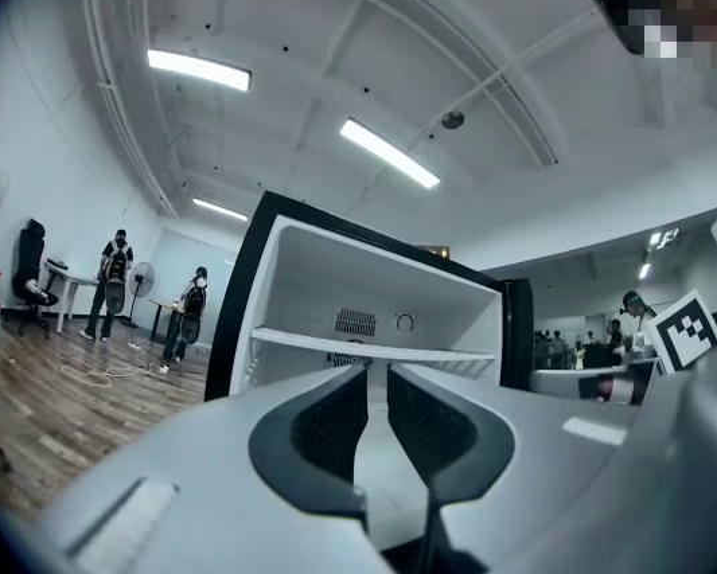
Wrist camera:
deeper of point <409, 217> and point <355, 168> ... point <409, 217>
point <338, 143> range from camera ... 2.62 m
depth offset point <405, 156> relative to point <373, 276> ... 1.44 m
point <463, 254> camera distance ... 3.08 m
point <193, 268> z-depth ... 3.73 m
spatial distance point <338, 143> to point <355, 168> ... 0.56 m
